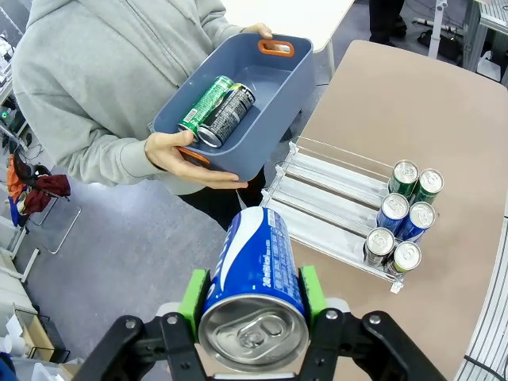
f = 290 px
### If the gripper drifted off the dark can @ (219,125) and ended up over the blue can @ (421,218), which way did it drift, right or left?
right

### If the camera image is displayed rotated a half-turn, which side, left or right, would the dark can @ (219,125) be on relative to the blue can @ (421,218)?
right

### Rejecting the object shown higher in the frame, which of the dark can @ (219,125) or the blue can @ (421,218) would be chosen?
the blue can

### Using screen coordinates where y increases downward, is the dy needed to move a cursor from the blue can @ (421,218) to the dark can @ (219,125) negative or positive?
negative

